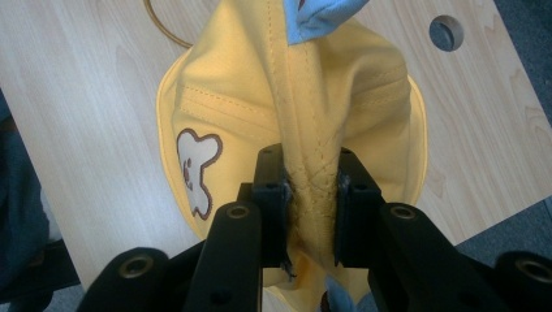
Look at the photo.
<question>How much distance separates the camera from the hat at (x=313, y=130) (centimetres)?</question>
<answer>8.6 cm.</answer>
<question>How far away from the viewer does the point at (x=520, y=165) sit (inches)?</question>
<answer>14.5 in.</answer>
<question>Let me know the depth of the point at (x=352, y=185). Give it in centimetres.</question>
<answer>7.9 cm.</answer>
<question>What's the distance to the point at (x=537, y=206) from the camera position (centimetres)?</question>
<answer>100.4 cm.</answer>
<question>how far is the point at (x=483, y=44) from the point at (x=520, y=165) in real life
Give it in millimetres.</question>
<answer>167 mm.</answer>
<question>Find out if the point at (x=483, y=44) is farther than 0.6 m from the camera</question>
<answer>No.</answer>
